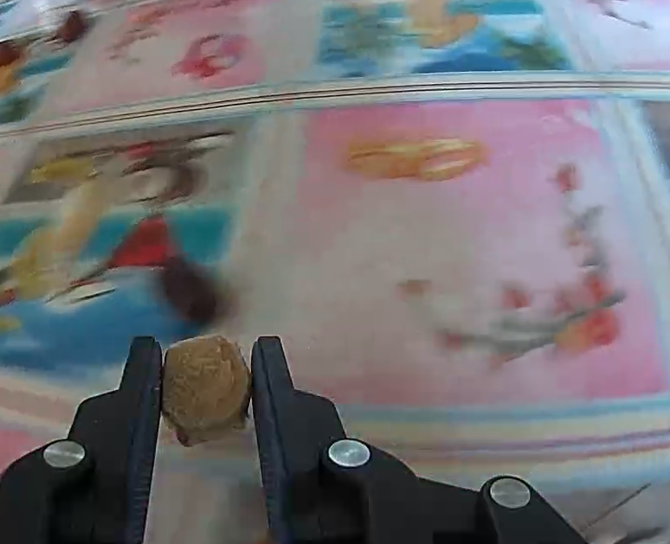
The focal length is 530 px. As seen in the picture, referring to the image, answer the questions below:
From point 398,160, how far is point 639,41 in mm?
154

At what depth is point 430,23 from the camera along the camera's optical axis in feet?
0.807

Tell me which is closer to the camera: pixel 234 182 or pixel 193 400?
pixel 193 400

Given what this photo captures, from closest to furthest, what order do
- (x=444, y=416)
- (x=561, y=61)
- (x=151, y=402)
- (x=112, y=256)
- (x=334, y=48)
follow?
1. (x=151, y=402)
2. (x=444, y=416)
3. (x=112, y=256)
4. (x=561, y=61)
5. (x=334, y=48)

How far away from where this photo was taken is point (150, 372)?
0.329ft

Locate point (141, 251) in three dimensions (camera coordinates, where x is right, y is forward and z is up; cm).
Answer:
(-7.0, 18.4, 0.7)

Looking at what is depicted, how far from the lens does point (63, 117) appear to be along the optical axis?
249mm

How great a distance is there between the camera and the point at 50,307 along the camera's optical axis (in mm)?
174

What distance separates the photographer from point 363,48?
0.240 metres

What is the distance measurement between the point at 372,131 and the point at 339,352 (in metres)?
0.095

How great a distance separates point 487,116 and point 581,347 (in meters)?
0.101

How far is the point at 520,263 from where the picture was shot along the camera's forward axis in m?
0.161

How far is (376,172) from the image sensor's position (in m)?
0.191

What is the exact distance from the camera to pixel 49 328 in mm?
168

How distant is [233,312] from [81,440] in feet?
0.287

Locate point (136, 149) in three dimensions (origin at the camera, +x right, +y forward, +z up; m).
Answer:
(-0.087, 0.220, 0.054)

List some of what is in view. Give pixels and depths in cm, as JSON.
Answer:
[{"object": "brown walnut", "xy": [205, 387], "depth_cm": 11.4}]

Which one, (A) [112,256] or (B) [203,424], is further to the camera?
(A) [112,256]
